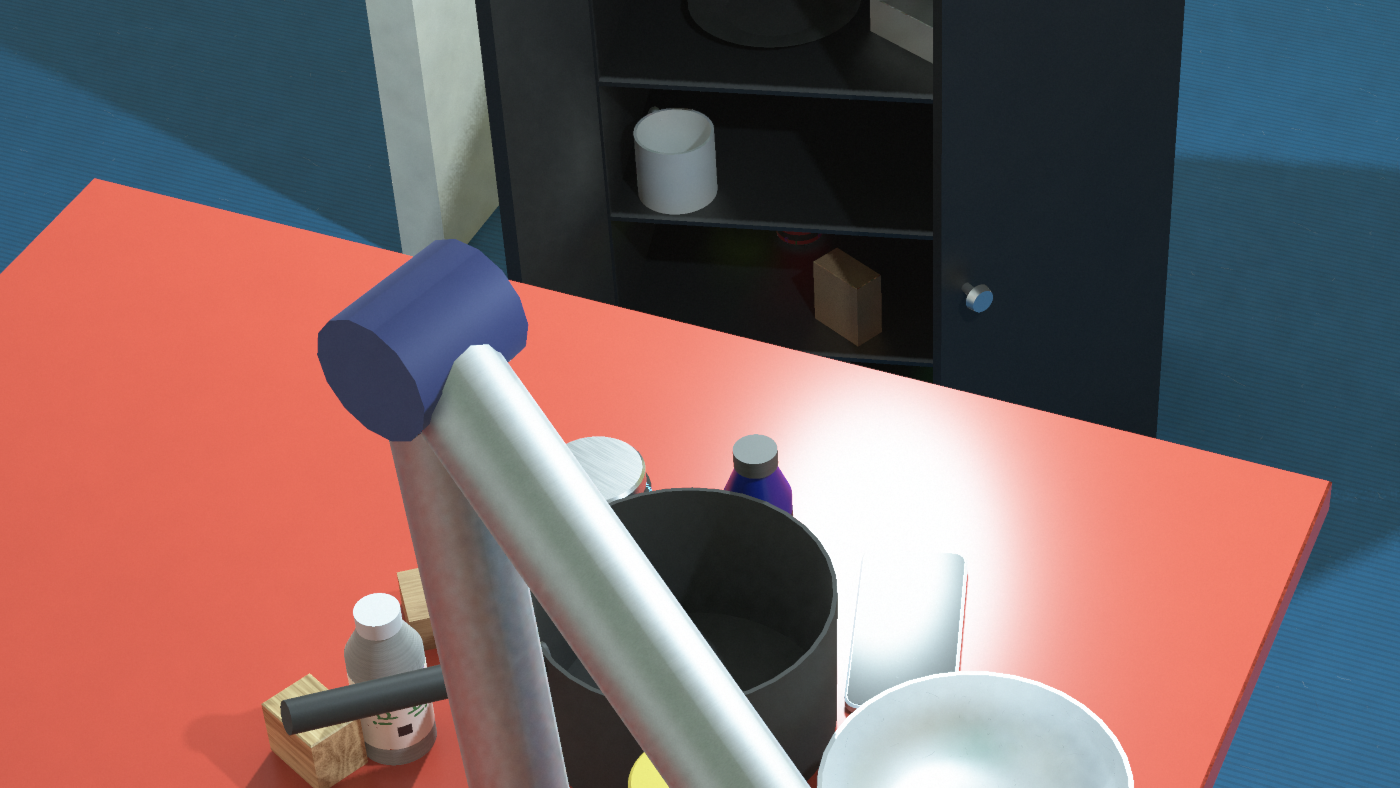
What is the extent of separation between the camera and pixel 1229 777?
293.5cm

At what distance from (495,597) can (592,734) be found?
1.634ft

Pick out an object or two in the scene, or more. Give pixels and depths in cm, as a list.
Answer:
- bottle [386, 657]: 188.5 cm
- block [318, 747]: 190.0 cm

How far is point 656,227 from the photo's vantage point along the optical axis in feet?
11.077

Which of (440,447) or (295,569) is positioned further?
(295,569)

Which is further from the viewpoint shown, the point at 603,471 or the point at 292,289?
the point at 292,289

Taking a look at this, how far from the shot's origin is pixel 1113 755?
1846 millimetres

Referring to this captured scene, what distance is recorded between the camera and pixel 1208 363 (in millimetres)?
3418

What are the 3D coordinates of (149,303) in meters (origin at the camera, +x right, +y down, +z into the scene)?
(-0.434, -0.071, 2.328)

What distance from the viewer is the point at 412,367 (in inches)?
49.77

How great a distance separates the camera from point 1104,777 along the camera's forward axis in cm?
185.2

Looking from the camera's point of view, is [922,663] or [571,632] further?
[922,663]

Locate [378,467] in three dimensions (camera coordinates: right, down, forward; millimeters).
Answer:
(-236, 54, 2166)

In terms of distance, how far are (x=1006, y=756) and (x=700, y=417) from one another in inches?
16.24

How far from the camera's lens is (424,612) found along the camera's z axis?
200.5 cm

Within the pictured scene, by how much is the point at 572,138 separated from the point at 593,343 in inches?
27.84

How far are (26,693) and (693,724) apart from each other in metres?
0.892

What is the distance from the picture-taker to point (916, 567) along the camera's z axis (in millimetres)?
2045
